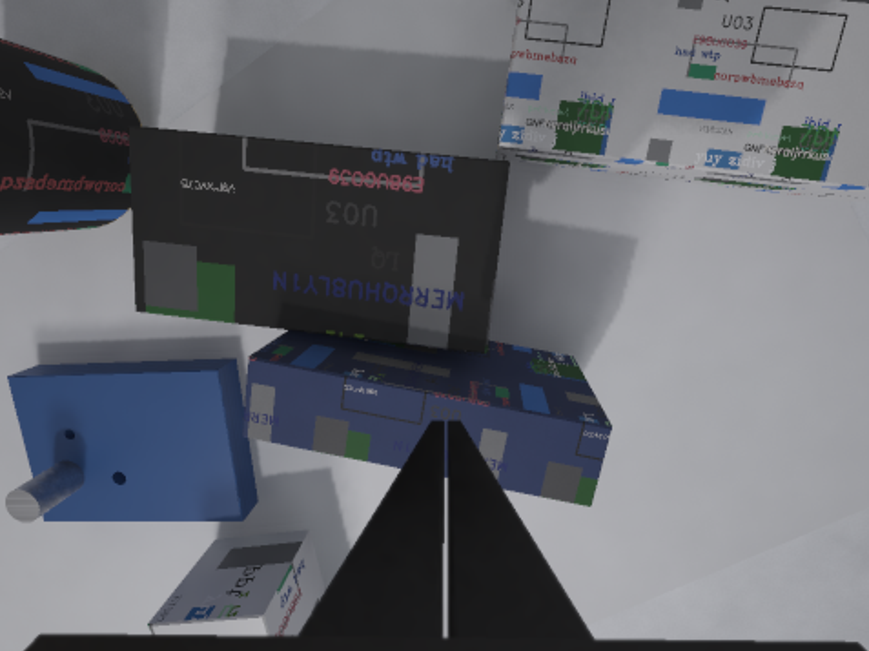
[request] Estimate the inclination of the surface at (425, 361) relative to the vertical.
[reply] 0°
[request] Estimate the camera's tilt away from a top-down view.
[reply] 15°
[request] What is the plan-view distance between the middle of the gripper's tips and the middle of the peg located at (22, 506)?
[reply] 21 centimeters
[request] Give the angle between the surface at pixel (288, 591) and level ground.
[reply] 89°
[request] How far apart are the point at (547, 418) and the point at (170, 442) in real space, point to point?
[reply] 19 centimeters
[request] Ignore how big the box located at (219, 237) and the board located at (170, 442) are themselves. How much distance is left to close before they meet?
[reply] 4 centimeters
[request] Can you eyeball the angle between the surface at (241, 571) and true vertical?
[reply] 0°
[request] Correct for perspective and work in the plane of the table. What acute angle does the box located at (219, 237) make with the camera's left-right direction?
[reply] 5°
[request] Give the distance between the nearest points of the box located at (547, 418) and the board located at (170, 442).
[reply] 4 centimeters
